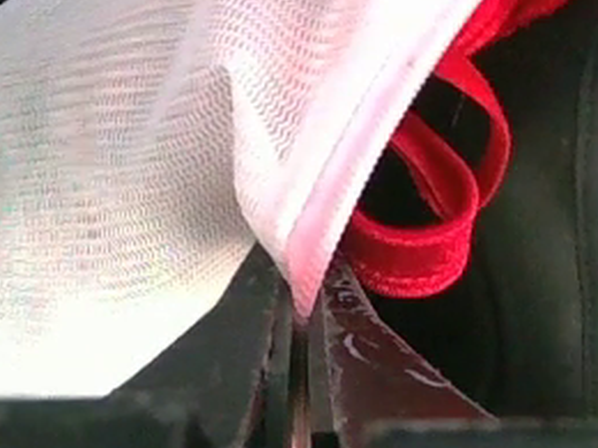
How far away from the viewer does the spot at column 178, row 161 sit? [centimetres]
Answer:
Roughly 13.6 centimetres.
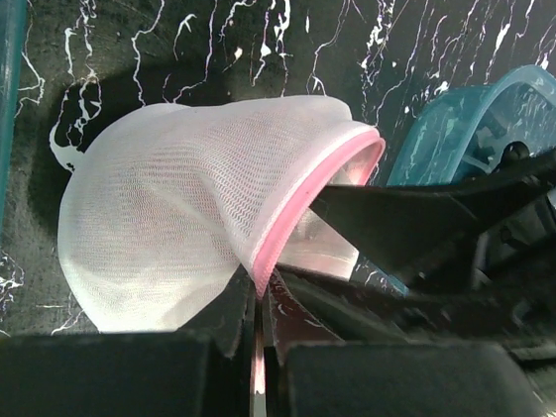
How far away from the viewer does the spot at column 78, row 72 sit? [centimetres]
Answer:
Roughly 20.3 centimetres.
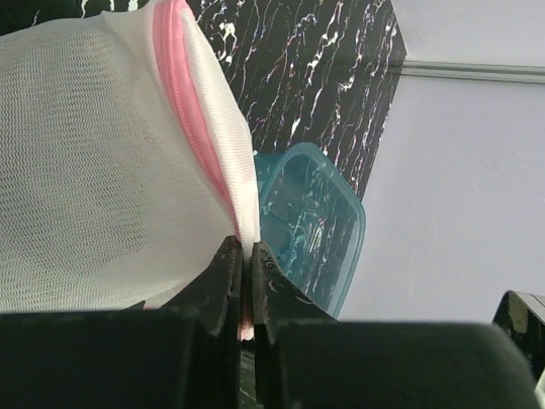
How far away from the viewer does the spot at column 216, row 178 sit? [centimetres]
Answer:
Roughly 13.9 centimetres.
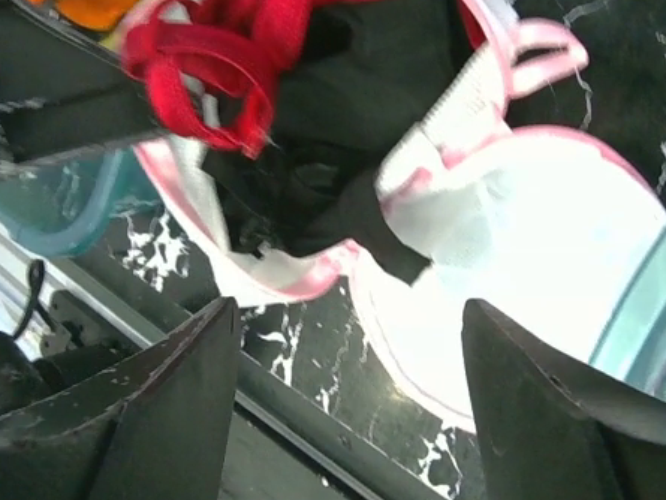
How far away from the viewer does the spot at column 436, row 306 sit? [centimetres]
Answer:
Roughly 31.9 centimetres.
